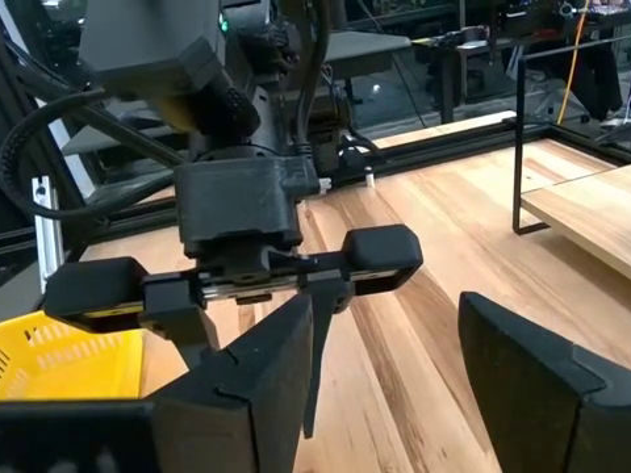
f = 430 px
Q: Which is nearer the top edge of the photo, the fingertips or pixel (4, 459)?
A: The fingertips
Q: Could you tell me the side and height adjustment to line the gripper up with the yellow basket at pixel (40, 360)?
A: Left by 28.5 cm, then down by 17.7 cm
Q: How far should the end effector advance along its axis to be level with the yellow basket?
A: About 21.5 cm
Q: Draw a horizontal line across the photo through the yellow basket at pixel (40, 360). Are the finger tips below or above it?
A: Above
